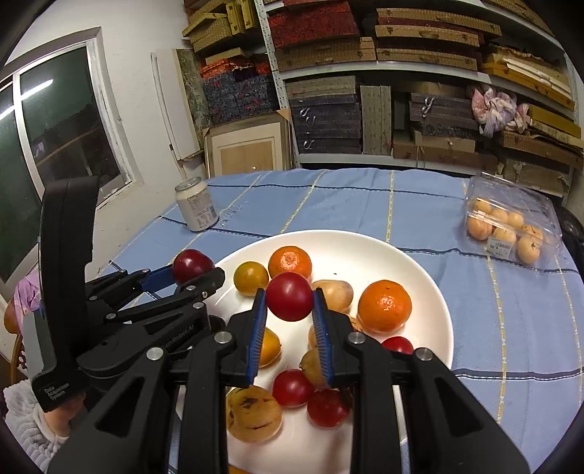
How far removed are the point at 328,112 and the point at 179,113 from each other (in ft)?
3.16

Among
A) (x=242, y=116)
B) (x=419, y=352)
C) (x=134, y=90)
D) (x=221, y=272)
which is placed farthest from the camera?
(x=242, y=116)

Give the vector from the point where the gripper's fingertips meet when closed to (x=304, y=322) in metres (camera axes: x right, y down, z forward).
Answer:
(0.014, 0.044, 0.078)

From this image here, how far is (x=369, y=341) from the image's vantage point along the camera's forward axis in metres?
0.07

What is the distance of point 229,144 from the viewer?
4.248ft

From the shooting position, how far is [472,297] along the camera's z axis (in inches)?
7.09

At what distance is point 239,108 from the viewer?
4.197ft

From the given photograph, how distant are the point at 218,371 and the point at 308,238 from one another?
0.22 m

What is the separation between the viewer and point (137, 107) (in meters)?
0.94

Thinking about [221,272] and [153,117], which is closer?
[221,272]

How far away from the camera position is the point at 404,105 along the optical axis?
967 mm

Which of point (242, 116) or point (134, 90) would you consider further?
point (242, 116)

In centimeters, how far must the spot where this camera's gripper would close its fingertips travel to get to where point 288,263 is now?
9.7

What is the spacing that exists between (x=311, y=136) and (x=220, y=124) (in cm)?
60.5

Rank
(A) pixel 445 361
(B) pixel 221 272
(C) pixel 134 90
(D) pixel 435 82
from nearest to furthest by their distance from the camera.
(A) pixel 445 361
(B) pixel 221 272
(D) pixel 435 82
(C) pixel 134 90

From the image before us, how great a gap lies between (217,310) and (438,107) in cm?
122.4

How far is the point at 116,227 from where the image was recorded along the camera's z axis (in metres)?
1.02

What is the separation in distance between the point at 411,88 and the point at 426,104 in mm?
123

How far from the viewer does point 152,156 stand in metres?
1.14

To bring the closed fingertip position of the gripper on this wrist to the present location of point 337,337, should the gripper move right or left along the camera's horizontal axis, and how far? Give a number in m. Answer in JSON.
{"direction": "right", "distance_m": 0.018}

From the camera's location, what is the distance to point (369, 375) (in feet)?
0.18

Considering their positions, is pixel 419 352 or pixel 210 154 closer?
pixel 419 352

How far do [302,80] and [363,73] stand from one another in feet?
1.11

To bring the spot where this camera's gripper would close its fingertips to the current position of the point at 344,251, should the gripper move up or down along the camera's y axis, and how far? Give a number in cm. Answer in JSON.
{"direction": "up", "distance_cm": 2.3}

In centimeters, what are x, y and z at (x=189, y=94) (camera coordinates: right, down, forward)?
(-68.2, -99.8, 119.4)

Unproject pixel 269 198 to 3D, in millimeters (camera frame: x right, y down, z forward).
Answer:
(-38, -84, 445)

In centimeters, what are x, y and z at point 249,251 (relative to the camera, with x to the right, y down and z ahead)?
(-4.7, 1.3, 26.9)
